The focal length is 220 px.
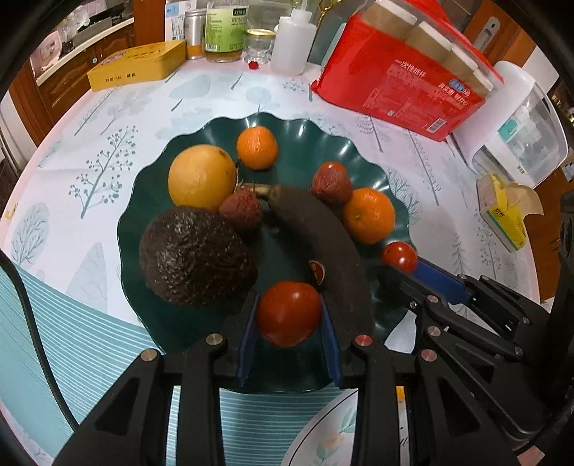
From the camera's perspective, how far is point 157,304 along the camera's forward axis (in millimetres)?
121

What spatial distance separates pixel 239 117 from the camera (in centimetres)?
22.7

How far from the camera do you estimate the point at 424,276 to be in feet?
0.448

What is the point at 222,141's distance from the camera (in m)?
0.183

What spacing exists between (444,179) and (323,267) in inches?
11.46

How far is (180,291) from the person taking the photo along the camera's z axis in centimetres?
10.1

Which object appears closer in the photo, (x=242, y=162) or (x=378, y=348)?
(x=378, y=348)

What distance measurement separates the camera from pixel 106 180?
16.2 cm

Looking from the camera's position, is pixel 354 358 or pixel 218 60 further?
pixel 218 60

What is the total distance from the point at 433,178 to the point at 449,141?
0.206 m

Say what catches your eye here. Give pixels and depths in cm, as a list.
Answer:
- green plate [151, 200]: 14.6 cm

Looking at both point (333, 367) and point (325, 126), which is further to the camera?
point (325, 126)

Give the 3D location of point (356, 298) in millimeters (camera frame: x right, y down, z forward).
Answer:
(43, 34, 127)

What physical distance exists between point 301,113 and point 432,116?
0.742 ft

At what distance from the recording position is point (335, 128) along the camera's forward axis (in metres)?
0.253

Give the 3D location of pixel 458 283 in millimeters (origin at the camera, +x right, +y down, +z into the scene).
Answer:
(117, 27, 114)

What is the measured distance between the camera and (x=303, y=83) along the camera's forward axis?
29.2 cm

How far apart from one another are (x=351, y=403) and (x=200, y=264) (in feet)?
0.505
